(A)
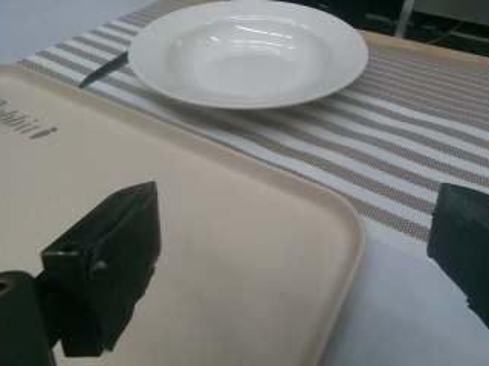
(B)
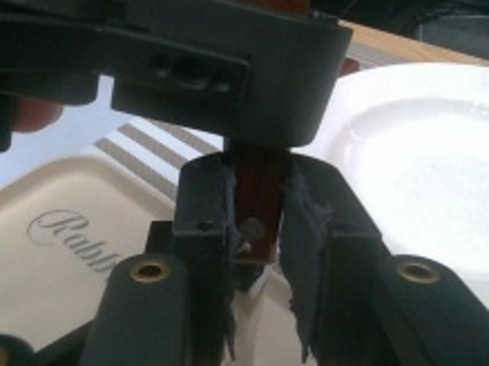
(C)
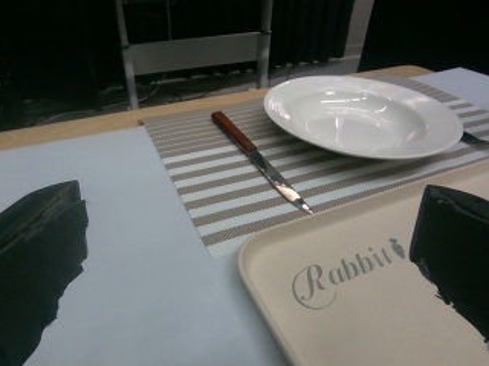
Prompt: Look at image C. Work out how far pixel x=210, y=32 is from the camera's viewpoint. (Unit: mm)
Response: 2030

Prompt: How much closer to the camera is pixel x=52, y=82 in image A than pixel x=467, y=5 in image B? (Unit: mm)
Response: 1610

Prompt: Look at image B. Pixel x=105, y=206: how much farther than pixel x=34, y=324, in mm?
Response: 60

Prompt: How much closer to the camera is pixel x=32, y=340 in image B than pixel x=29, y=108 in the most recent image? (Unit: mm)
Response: 1524

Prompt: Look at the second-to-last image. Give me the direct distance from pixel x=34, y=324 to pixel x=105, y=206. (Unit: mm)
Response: 86

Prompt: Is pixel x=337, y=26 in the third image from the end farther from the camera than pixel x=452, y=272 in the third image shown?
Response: yes

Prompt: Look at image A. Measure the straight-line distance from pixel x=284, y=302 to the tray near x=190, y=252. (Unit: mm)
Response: 60

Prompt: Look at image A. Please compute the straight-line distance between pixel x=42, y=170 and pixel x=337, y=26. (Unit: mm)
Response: 291

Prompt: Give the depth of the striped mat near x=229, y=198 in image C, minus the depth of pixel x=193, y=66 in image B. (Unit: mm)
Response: 236

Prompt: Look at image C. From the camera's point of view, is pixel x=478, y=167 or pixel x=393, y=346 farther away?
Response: pixel x=478, y=167

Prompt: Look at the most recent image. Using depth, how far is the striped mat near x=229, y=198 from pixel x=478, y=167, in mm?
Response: 252

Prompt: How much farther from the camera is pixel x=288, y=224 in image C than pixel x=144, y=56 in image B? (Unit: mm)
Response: 197

